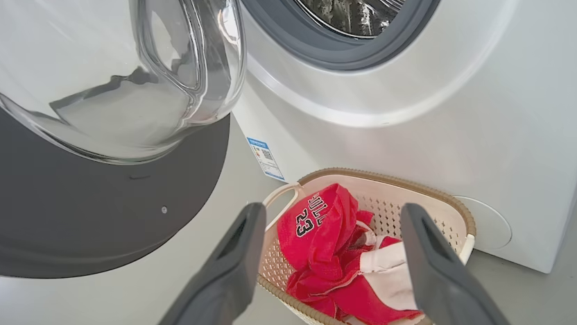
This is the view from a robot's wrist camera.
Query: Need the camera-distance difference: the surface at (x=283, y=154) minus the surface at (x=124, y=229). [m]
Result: 0.374
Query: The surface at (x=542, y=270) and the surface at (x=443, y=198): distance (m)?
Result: 0.173
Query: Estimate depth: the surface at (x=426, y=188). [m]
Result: 0.486
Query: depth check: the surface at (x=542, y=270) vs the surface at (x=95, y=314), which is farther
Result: surface at (x=95, y=314)
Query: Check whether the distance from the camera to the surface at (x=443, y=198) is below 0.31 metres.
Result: no
